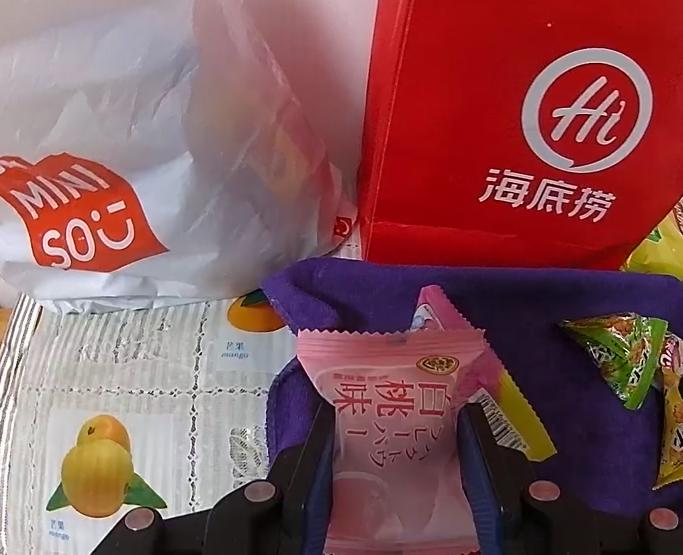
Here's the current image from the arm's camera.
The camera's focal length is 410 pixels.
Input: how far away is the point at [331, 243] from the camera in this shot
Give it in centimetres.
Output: Looks like 29.9 centimetres.
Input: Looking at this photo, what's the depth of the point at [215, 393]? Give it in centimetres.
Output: Maybe 23.0 centimetres.
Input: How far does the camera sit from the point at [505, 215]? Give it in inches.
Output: Looks like 9.8 inches.
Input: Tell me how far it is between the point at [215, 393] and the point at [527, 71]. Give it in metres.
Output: I'd say 0.247 metres.
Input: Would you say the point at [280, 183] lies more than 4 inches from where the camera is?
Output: yes
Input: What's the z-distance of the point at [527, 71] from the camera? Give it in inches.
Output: It's about 6.6 inches away.
